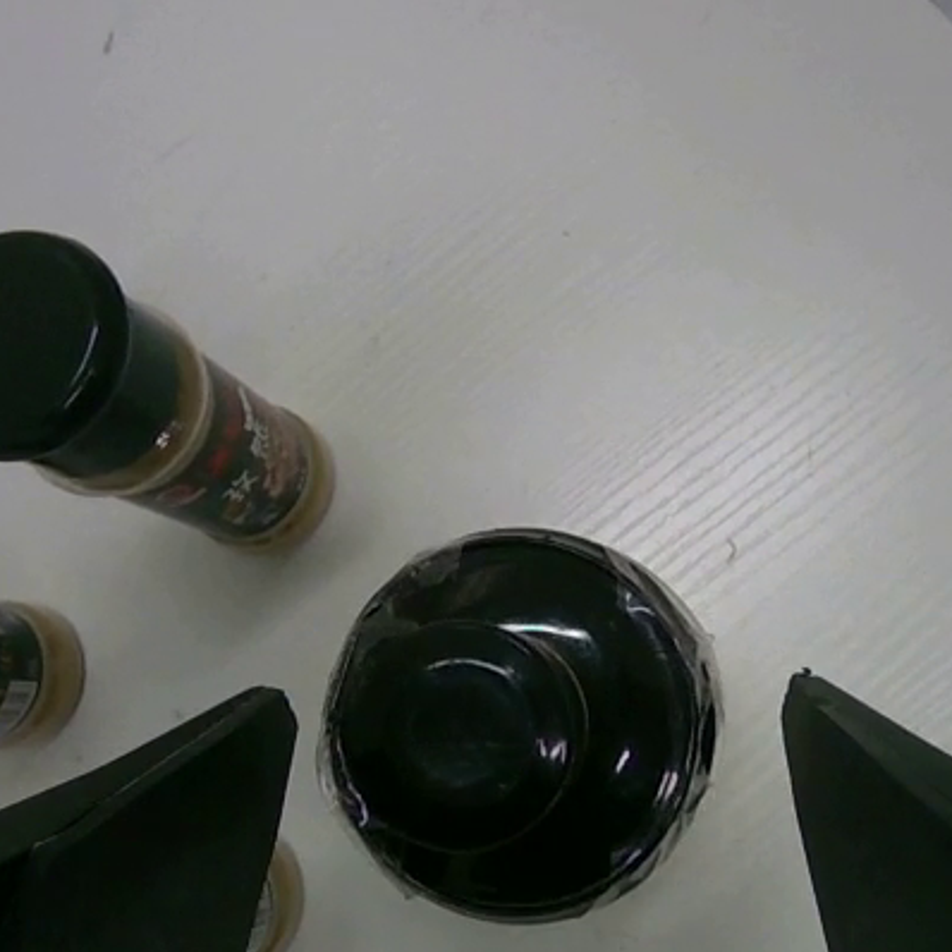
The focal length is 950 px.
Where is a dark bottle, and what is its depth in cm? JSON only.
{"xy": [522, 711], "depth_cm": 10.1}
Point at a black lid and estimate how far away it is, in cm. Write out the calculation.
Pixel: (17, 333)
Endpoints: (15, 233), (15, 458)
Size in the image = 458 - 233 = 225 px
Real size ≈ 3.9 cm
Depth = focal length × real size / size in the image = 950 × 3.9 / 225 = 16.5 cm
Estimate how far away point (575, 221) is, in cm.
26.3
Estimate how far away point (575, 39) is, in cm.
27.1
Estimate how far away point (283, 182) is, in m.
0.274
